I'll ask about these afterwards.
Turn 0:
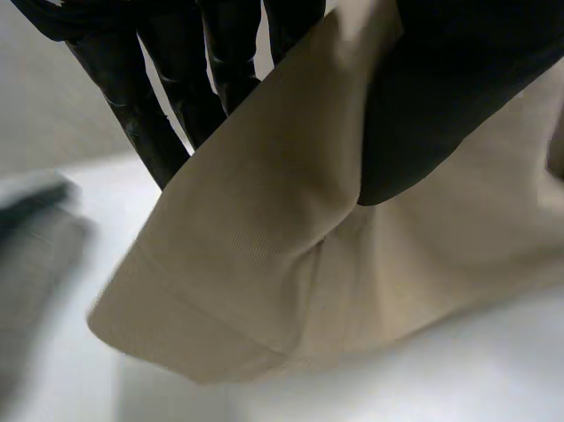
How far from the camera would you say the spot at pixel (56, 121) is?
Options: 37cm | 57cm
57cm
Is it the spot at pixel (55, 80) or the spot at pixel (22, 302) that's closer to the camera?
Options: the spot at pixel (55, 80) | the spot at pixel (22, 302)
the spot at pixel (22, 302)
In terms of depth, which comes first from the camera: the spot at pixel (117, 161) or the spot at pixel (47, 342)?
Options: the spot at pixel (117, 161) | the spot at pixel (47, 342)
the spot at pixel (47, 342)
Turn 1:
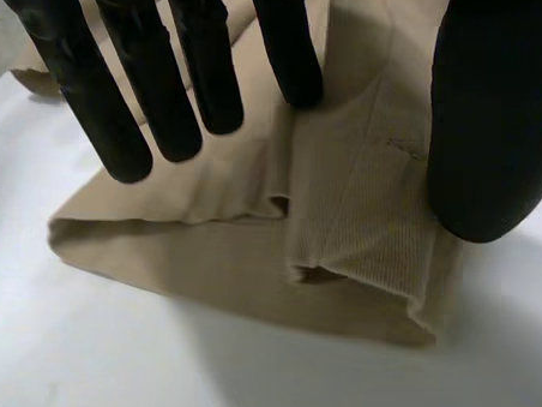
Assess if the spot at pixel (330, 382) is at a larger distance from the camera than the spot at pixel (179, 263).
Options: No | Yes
No
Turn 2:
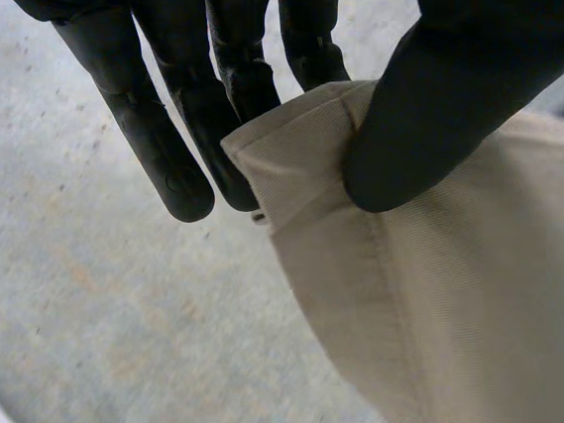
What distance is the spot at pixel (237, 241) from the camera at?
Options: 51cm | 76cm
76cm
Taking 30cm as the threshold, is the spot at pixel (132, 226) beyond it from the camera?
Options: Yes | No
Yes
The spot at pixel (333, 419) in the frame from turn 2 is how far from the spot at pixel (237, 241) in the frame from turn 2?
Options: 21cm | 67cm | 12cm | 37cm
37cm
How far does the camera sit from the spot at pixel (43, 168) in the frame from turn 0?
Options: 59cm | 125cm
59cm
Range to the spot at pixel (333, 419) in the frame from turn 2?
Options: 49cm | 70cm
70cm
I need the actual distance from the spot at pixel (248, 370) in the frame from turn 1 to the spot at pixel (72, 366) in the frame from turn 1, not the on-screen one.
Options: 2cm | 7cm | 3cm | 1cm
7cm
